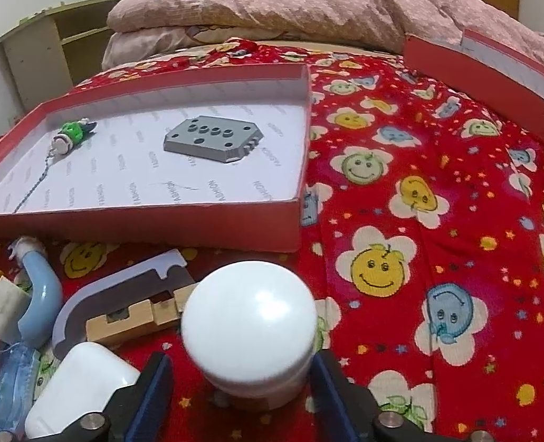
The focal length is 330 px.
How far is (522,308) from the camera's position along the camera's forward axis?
0.356 feet

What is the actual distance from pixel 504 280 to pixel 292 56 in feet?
1.422

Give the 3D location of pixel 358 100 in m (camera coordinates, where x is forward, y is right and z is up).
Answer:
(0.280, 0.080, 0.113)

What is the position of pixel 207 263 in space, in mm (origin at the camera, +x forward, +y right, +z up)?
(152, -31, -20)

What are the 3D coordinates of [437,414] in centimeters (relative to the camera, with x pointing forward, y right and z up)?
(9.6, 6.5, -7.0)

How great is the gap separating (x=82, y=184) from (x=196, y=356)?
0.178m

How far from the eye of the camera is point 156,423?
7.9cm

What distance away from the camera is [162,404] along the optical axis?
0.087m

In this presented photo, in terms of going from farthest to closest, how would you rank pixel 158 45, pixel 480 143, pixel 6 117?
pixel 6 117 > pixel 158 45 > pixel 480 143

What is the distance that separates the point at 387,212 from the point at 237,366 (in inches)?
4.81

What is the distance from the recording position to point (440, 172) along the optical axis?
7.45 inches

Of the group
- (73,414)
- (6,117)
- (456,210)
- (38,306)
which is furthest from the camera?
(6,117)

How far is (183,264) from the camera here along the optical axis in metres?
0.132

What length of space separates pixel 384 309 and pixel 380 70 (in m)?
0.375

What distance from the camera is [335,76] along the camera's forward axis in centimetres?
33.0

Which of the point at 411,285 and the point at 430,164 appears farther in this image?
the point at 430,164

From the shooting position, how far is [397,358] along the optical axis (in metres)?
0.116

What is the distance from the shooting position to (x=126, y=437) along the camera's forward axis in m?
0.061

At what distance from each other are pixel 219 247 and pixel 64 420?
103 millimetres

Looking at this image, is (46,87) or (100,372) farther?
(46,87)

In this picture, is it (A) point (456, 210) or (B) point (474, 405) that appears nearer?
(B) point (474, 405)

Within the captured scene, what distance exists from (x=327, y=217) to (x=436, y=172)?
0.280ft

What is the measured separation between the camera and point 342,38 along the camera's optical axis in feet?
2.067
